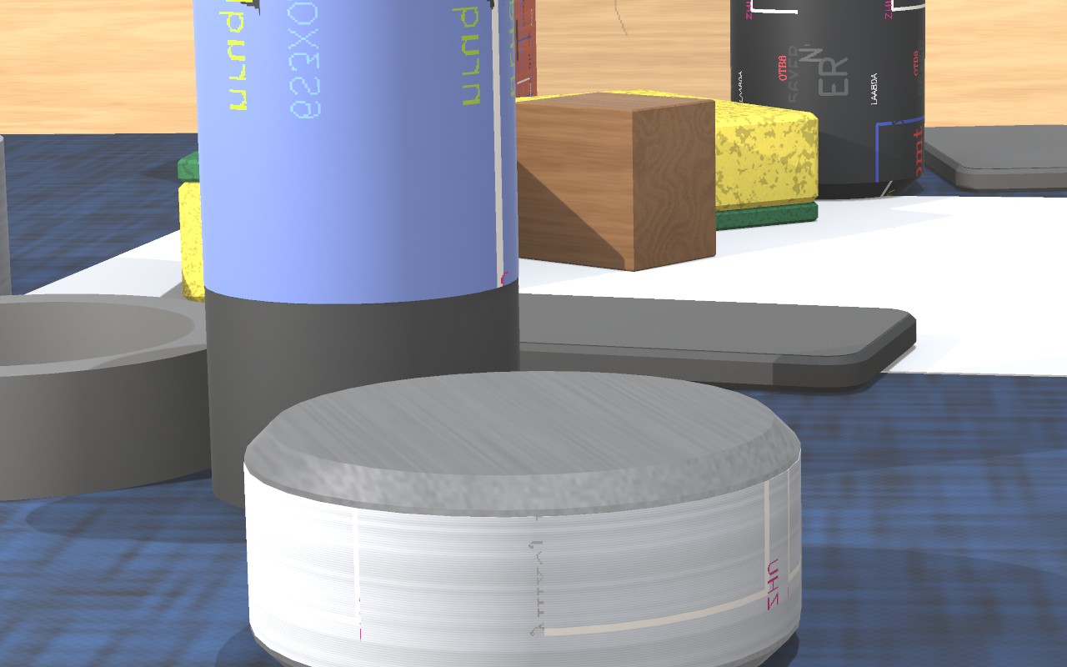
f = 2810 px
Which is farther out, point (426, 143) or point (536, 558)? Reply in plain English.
Ranking point (426, 143) and point (536, 558) by depth, the farther comes out as point (426, 143).
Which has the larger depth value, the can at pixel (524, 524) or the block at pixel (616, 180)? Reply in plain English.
Checking the can at pixel (524, 524) against the block at pixel (616, 180), the farther from the camera turns out to be the block.
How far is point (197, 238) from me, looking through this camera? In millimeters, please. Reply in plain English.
The estimated depth of point (197, 238) from the camera is 750 millimetres.
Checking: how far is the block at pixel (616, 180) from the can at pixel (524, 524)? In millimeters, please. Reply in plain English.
The real-world distance between the block at pixel (616, 180) and the can at pixel (524, 524) is approximately 411 millimetres.
